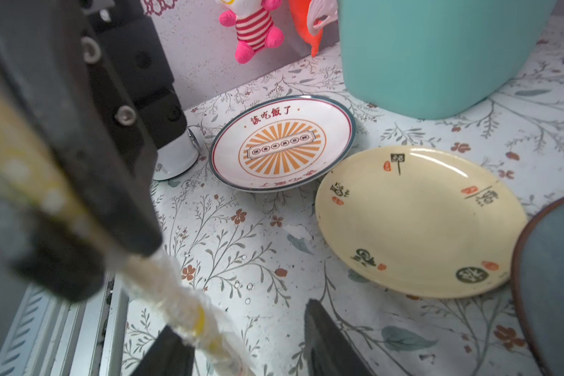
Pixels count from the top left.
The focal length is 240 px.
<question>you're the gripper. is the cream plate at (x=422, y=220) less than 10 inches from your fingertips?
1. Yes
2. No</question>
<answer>1</answer>
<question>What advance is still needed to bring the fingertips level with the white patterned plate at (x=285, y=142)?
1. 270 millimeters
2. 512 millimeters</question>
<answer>1</answer>
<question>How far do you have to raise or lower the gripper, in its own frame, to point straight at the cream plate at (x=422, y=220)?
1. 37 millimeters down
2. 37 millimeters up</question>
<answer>1</answer>
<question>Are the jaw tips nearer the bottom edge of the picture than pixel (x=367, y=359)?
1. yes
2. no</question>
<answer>2</answer>
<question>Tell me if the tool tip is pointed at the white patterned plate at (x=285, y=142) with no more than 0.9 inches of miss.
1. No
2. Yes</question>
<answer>1</answer>
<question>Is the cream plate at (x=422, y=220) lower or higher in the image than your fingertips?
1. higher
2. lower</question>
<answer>1</answer>
